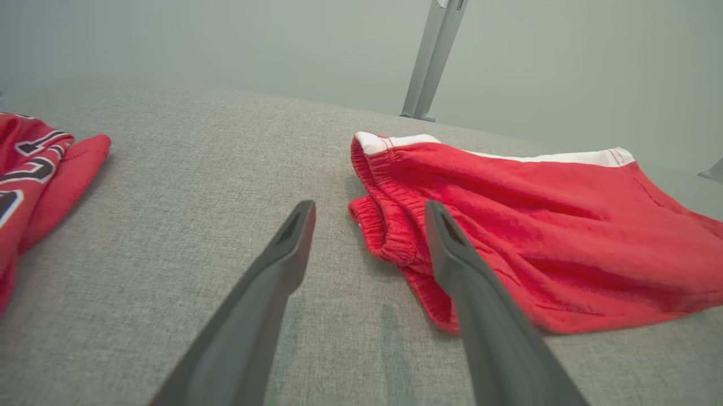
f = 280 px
Prompt: Which has the lower depth value, the point at (652,352) or the point at (423,387)?
Response: point at (423,387)

Prompt: I'd like the distance from the camera to the point at (667,65). [millimeters]
Response: 616

Prompt: The point at (364,17) and the point at (310,370): which of them is farther from the lens?
Response: point at (364,17)

Prompt: Guess how far the point at (334,173) is from the lens. [millimeters]
Response: 220

Prompt: Find the distance between the point at (470,57) and the camera. [millimeters]
Response: 606

